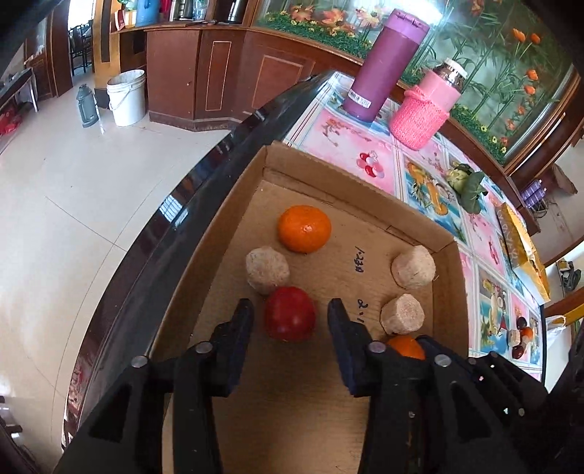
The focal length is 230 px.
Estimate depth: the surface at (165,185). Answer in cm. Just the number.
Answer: 101
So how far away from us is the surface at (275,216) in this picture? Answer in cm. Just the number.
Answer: 17
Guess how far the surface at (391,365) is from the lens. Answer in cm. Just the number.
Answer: 7
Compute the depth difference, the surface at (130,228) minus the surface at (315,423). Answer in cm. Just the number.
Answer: 74
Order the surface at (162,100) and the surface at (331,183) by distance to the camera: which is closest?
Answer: surface at (331,183)
